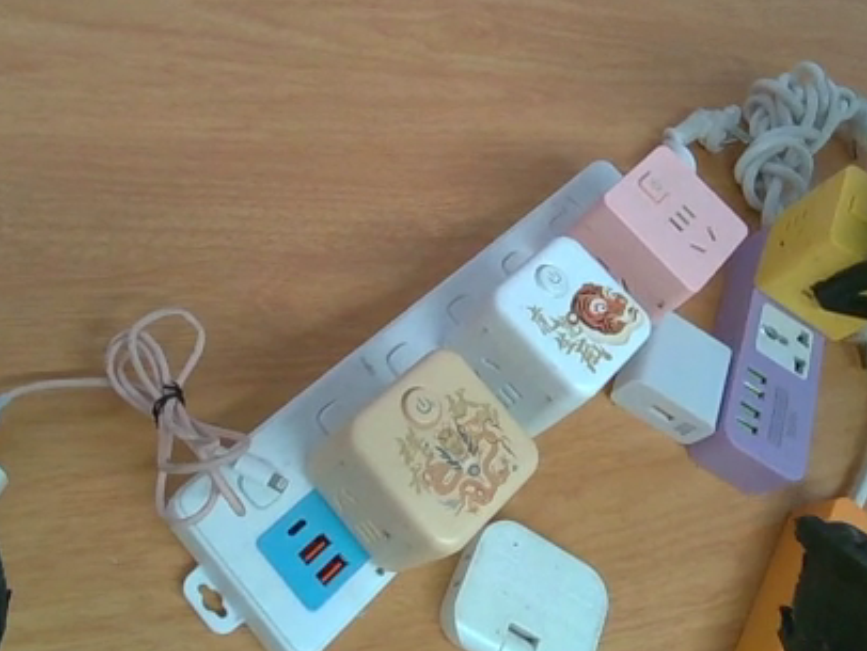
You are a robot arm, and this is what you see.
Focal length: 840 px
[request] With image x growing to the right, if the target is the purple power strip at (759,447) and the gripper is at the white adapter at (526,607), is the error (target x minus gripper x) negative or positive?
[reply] Positive.
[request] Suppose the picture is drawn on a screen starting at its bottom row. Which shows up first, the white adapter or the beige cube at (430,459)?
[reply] The white adapter.
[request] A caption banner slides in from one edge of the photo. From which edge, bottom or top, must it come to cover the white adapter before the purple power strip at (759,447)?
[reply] Bottom.
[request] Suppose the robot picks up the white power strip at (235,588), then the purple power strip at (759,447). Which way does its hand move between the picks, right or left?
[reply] Right.
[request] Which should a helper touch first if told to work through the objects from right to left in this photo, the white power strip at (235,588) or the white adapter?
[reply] The white adapter.
